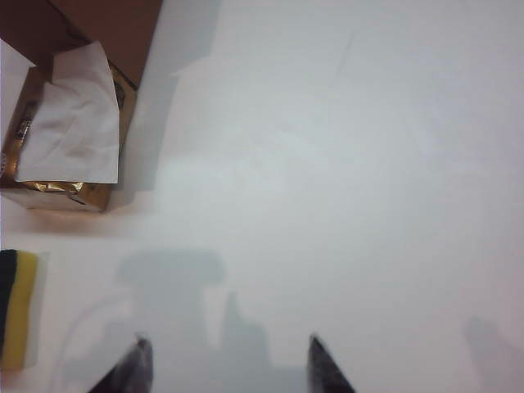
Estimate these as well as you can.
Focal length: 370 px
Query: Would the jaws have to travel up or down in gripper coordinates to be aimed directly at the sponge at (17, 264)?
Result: It's down.
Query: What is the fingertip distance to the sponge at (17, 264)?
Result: 13.0 inches away.
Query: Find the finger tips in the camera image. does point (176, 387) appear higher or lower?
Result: In the camera image, point (176, 387) appears lower than the finger tips.
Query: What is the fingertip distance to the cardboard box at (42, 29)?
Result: 13.9 inches away.
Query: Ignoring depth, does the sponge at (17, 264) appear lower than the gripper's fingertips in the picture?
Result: No.
